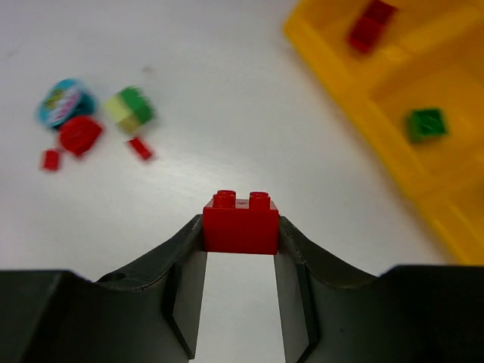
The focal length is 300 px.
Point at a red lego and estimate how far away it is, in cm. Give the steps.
Position in the image: (240, 223)
Opposite edges: (203, 220), (278, 223)
Size in pixels = sqrt((278 - 203)^2 + (223 - 220)^2) = 75 px
True size: about 3.2 cm
Depth = focal length * true size / size in pixels = 300 * 3.2 / 75 = 12.8 cm
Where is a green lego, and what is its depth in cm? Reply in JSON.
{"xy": [425, 125], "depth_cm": 30.8}
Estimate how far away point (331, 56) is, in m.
0.309
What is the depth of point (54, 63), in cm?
38.4
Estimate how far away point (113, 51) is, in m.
0.384
